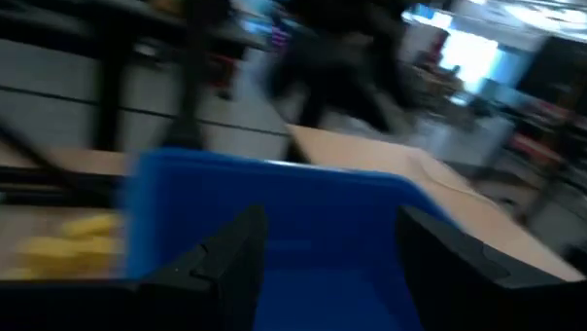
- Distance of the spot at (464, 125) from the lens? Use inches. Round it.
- 182 inches
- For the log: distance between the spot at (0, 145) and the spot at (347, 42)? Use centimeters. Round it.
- 61 centimeters
